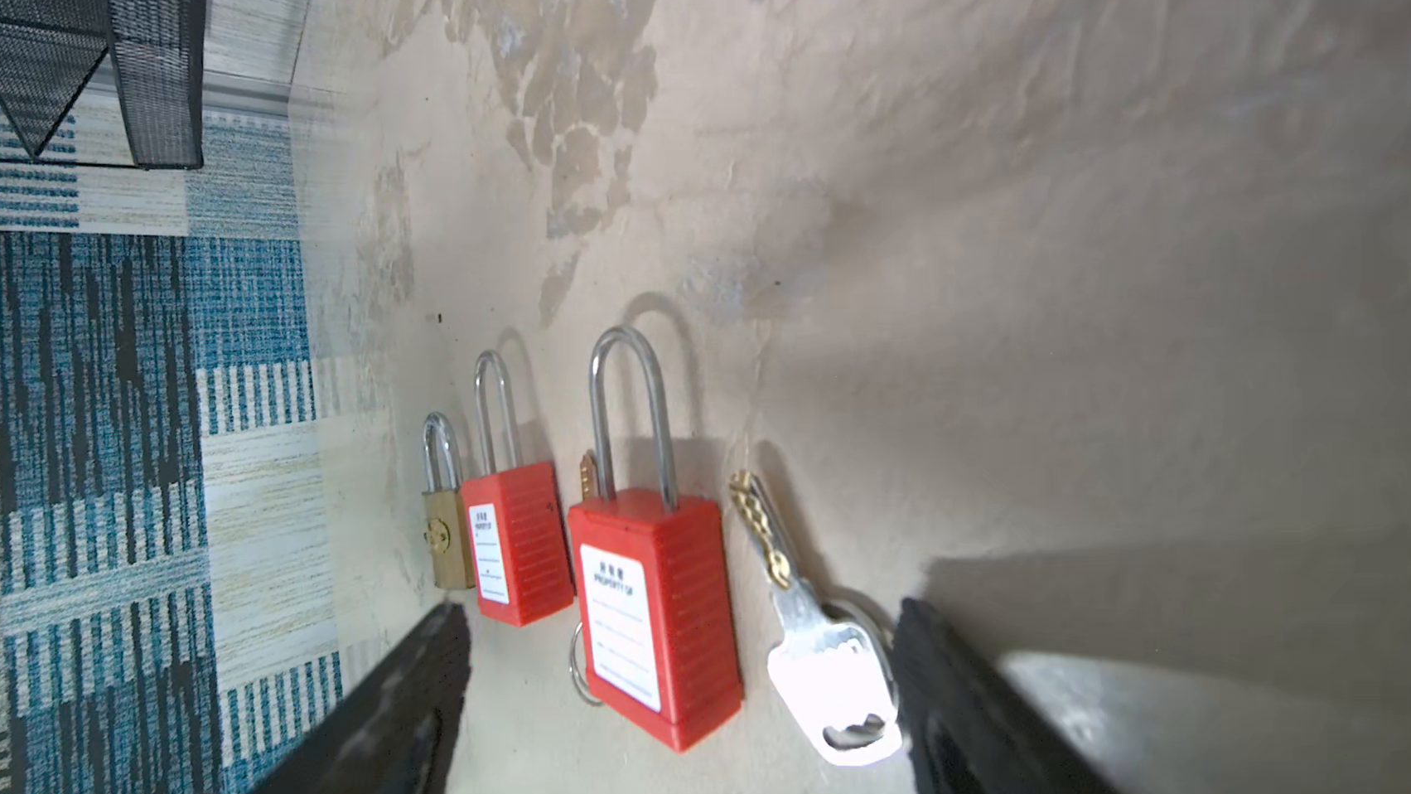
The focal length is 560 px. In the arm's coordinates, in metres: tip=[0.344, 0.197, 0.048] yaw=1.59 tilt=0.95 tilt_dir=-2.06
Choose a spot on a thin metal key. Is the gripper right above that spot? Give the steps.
Thin metal key: at (832, 675)
Where the gripper would land: (798, 577)
Offset right in the image ≈ 0.007 m
Offset up in the image ≈ -0.016 m
Image right, in the arm's axes = (cos(yaw), sin(yaw)) = (cos(1.59), sin(1.59)) = (-0.019, 1.000)
Image up, in the arm's axes = (-sin(yaw), cos(yaw)) = (-1.000, -0.019)
Move = offset right · image right + offset up · image up = 0.007 · (-0.019, 1.000) + (-0.016) · (-1.000, -0.019) = (0.016, 0.007) m
New position = tip + move = (0.344, 0.197) + (0.016, 0.007) = (0.360, 0.204) m
Length of the move = √(0.016² + 0.007²) = 0.017 m
Lined up (within 0.02 m)? 0.017 < 0.02, so yes
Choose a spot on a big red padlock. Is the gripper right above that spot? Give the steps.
Big red padlock: at (649, 538)
Where the gripper would land: (798, 577)
Offset right in the image ≈ -0.026 m
Offset up in the image ≈ 0.004 m
Image right, in the arm's axes = (cos(yaw), sin(yaw)) = (cos(1.59), sin(1.59)) = (-0.019, 1.000)
Image up, in the arm's axes = (-sin(yaw), cos(yaw)) = (-1.000, -0.019)
Move = offset right · image right + offset up · image up = -0.026 · (-0.019, 1.000) + 0.004 · (-1.000, -0.019) = (-0.004, -0.026) m
New position = tip + move = (0.344, 0.197) + (-0.004, -0.026) = (0.340, 0.171) m
Length of the move = √((-0.004)² + (-0.026)²) = 0.026 m
Lined up (within 0.02 m)? 0.026 ≥ 0.02, so no
